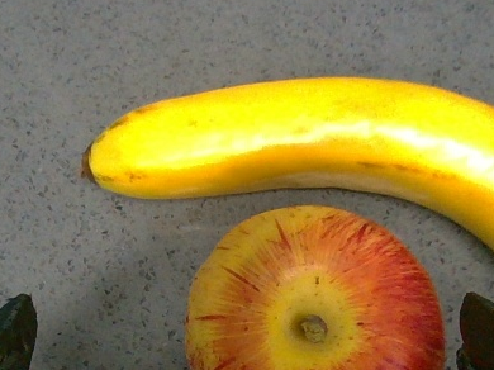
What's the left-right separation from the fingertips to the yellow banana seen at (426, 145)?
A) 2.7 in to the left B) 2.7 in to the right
B
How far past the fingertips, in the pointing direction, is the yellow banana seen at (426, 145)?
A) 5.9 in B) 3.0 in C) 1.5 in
B
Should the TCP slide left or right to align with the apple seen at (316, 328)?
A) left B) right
B
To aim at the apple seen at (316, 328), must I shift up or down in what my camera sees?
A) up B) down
B
